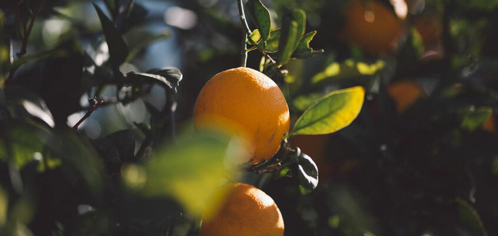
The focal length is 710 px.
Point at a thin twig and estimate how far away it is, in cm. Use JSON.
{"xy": [89, 111], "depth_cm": 52.5}
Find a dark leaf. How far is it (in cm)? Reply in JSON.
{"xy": [112, 39], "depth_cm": 59.9}
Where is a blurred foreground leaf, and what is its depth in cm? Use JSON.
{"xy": [188, 170], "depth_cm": 38.1}
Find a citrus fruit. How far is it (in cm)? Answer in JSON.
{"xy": [245, 110], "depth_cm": 50.7}
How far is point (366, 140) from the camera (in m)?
0.722
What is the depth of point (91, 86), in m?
0.632
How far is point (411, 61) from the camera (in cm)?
80.5
